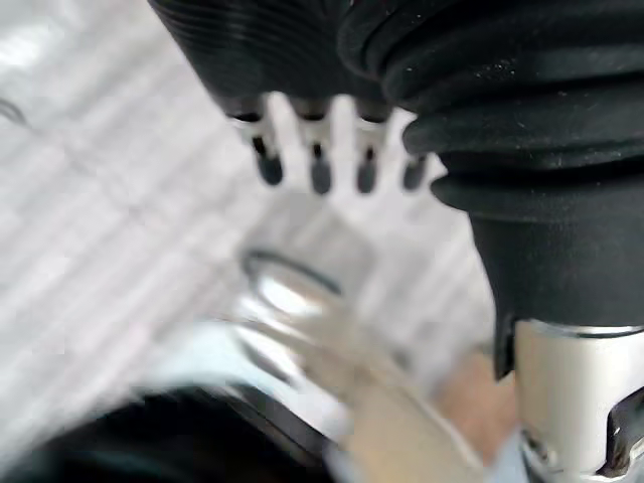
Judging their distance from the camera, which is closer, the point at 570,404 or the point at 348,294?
the point at 570,404

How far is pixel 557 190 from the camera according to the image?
5.8cm

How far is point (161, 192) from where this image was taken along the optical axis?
20.95 inches

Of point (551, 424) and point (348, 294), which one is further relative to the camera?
point (348, 294)

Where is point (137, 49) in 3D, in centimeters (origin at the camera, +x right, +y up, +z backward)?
(-34.2, 35.6, -53.8)

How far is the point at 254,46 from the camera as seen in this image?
0.09m

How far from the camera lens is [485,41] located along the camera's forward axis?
0.05 m

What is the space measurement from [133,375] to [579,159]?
2.089 ft

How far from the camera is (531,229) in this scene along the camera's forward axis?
0.232 feet

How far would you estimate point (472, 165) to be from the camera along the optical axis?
7.3 cm

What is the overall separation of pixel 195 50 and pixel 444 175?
0.08 meters

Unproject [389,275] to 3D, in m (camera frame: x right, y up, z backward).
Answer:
(0.120, -0.049, -0.612)

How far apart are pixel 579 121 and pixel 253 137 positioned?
0.414ft

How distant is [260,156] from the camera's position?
161 millimetres

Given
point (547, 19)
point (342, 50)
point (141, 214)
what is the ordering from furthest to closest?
point (141, 214), point (342, 50), point (547, 19)

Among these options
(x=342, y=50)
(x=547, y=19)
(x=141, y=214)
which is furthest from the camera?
(x=141, y=214)

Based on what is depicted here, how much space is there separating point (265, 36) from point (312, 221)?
0.50m

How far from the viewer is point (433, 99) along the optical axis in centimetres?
6.5

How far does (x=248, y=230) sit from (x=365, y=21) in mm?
520

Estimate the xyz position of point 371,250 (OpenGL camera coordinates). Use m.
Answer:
(0.083, 0.002, -0.607)

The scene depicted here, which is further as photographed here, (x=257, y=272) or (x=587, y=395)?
(x=257, y=272)

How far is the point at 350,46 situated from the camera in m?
0.07

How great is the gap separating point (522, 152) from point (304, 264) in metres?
0.53
